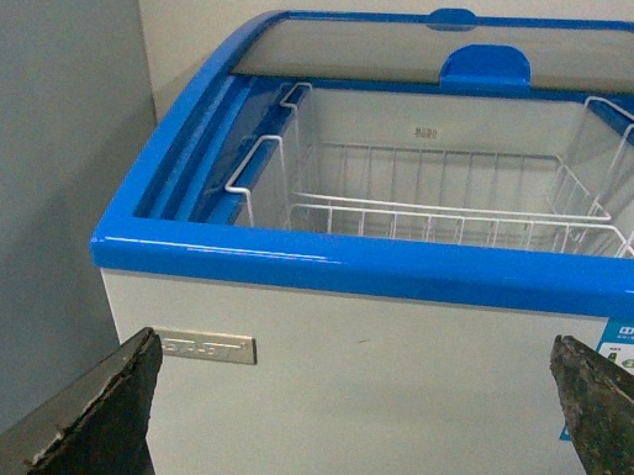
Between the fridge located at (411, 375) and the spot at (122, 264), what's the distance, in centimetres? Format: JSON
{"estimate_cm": 19.2}
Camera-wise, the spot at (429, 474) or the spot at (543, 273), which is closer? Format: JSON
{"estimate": "spot at (543, 273)"}
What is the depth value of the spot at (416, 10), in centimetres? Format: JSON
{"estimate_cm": 74.4}
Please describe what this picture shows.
The picture shows a white chest freezer with a glossy blue rim and white wire racks inside, standing beside a grey surface, with two dark gripper fingers visible at the lower corners.
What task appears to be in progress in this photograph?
Possibly approaching a chest freezer; the exact task is unclear.
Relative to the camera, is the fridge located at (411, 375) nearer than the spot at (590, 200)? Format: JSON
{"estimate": true}
